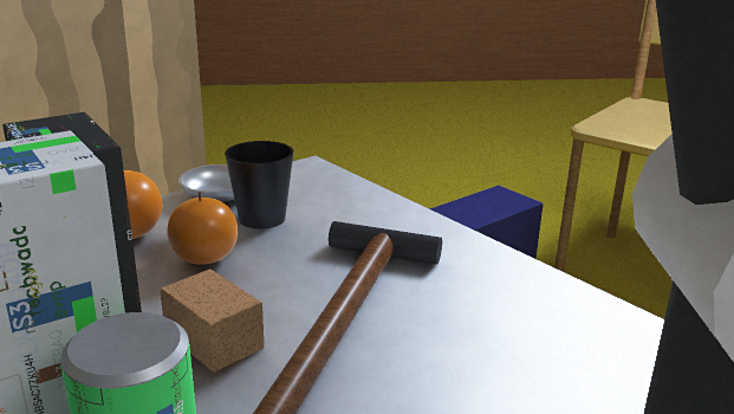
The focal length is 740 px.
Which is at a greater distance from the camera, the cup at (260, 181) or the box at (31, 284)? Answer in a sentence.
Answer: The more distant is the cup.
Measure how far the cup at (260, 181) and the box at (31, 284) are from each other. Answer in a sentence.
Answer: I get 15.0 inches.
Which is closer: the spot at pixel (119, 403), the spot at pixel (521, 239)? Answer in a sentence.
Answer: The spot at pixel (119, 403) sits closer.
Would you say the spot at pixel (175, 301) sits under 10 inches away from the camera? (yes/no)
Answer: no
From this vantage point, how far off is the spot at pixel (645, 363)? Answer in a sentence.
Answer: It's about 23.1 inches away.
